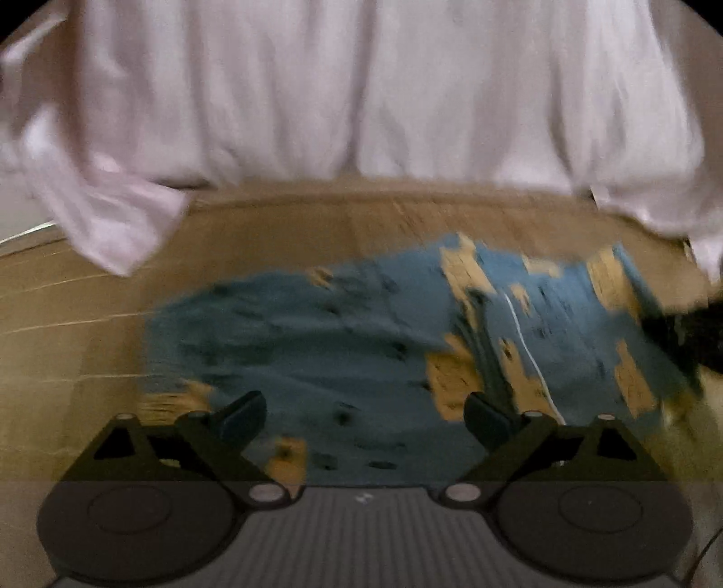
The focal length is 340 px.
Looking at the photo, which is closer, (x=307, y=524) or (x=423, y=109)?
(x=307, y=524)

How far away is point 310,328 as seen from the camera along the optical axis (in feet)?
0.769

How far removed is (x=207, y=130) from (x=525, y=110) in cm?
44.1

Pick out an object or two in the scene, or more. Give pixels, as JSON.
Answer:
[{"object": "bamboo mat", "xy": [82, 335]}]

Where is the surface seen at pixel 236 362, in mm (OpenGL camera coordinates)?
(-88, -36, -205)

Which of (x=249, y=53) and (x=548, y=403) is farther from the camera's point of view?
(x=249, y=53)

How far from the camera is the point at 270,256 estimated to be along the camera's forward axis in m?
0.301

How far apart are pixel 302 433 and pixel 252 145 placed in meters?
0.373

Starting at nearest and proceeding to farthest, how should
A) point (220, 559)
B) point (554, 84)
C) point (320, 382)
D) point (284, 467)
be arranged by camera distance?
point (220, 559), point (284, 467), point (320, 382), point (554, 84)

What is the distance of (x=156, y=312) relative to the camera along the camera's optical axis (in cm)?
22.9

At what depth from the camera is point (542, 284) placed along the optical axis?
11.26 inches

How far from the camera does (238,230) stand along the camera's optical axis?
1.075 ft

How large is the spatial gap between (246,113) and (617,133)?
22.39 inches

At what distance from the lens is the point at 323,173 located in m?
0.434

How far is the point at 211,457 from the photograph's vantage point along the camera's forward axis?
0.215 ft

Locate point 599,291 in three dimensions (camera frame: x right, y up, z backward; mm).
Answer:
(240, 17, -282)

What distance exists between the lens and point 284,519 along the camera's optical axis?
0.047m

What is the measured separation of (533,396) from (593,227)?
0.376 meters
